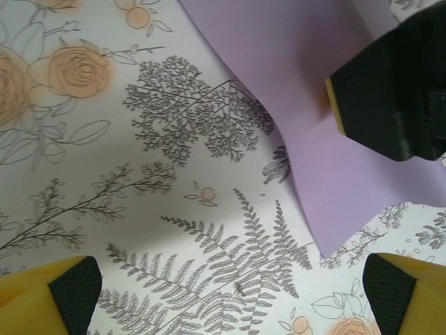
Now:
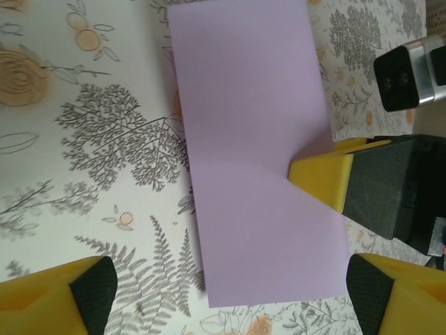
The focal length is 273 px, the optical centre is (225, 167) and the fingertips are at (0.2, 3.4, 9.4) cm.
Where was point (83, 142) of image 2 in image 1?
[152, 120]
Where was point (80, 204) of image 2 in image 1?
[160, 183]
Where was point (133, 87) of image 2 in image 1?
[190, 55]
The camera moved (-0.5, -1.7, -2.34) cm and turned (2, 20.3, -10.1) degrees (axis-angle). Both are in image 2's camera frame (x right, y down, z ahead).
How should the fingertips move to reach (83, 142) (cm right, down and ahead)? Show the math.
Same point in image 1: (152, 120)
Lens distortion: small
Corrected for the turn = (152, 120) rotated by (-2, -20.3, 10.1) degrees = (45, 99)
Shift in y = 99 - 142 = -43 px
Pixels from centre = 99 - 167 = -68 px
Depth = (focal length · move down - pixels from centre · move ahead) / shift = (273 · (-1.7) - (-68) · (-2.34)) / (-43) = (-464.1 - 159.12) / (-43) = -623.22 / (-43) = 14.5 cm
Right of the camera = (x - centre x) · depth / focal length = (83 - 225) · 14.5 / 273 = -7.5 cm
Down from the camera = (y - centre y) · depth / focal length = (142 - 167) · 14.5 / 273 = -1.3 cm
From the fingertips = (right, down, depth) - fingertips = (-7.5, -1.3, 14.5) - (0.2, 3.4, 9.4) = (-7.7, -4.7, 5.1) cm
Between the fingers? no
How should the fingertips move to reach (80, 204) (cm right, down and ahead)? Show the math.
Same point in image 1: (160, 183)
Lens distortion: small
Corrected for the turn = (160, 183) rotated by (-2, -20.3, 10.1) degrees = (40, 173)
Shift in x = 40 - 80 = -40 px
Pixels from centre = 40 - 225 = -185 px
Depth = (focal length · move right - pixels from centre · move ahead) / shift = (273 · (-0.5) - (-185) · (-2.34)) / (-40) = (-136.5 - 432.9) / (-40) = -569.4 / (-40) = 14.2 cm
Right of the camera = (x - centre x) · depth / focal length = (80 - 225) · 14.2 / 273 = -7.5 cm
Down from the camera = (y - centre y) · depth / focal length = (204 - 167) · 14.2 / 273 = 1.9 cm
From the fingertips = (right, down, depth) - fingertips = (-7.5, 1.9, 14.2) - (0.2, 3.4, 9.4) = (-7.7, -1.5, 4.8) cm
Between the fingers? no
